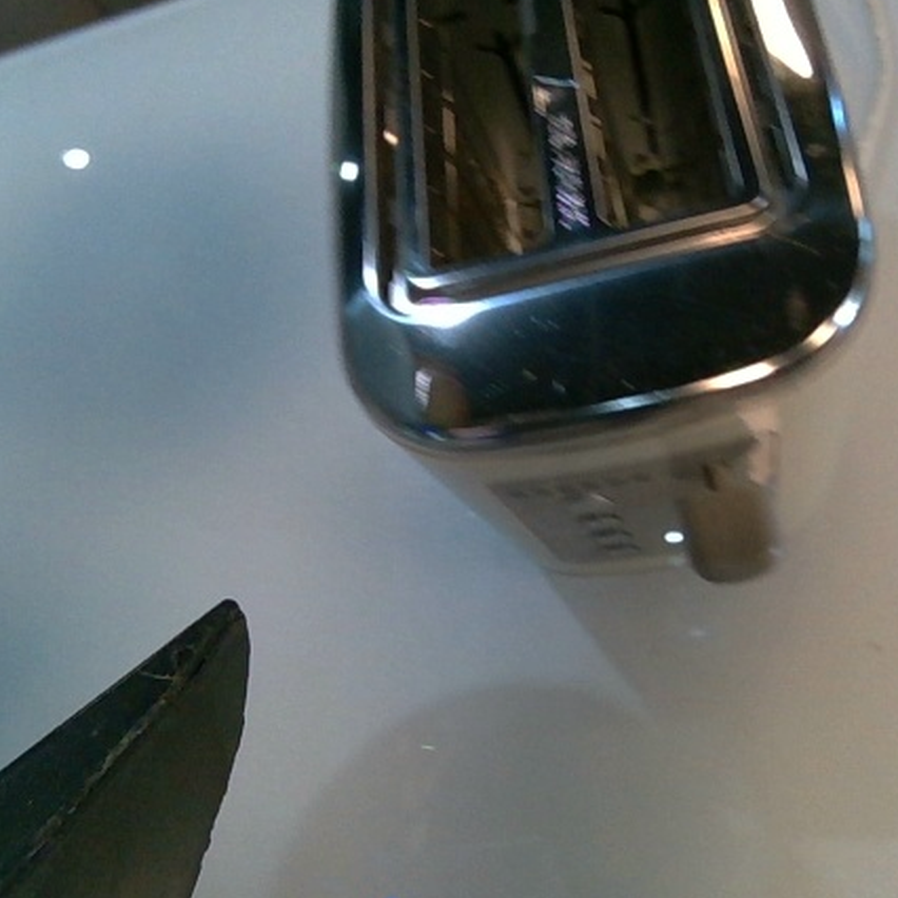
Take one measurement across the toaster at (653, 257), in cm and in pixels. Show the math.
Real span ≈ 15.5 cm
Opposite edges: (338, 257), (869, 257)
Span in the image = 869 - 338 = 531 px
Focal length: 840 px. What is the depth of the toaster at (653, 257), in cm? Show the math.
Distance from the camera = focal length * real span / span in the image = 840 * 15.5 / 531 = 24.5 cm
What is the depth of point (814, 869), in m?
0.332
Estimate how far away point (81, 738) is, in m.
0.075
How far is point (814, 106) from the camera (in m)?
0.232
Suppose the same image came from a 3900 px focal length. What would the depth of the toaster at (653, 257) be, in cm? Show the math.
Distance from the camera = focal length * real span / span in the image = 3900 * 15.5 / 531 = 113.8 cm
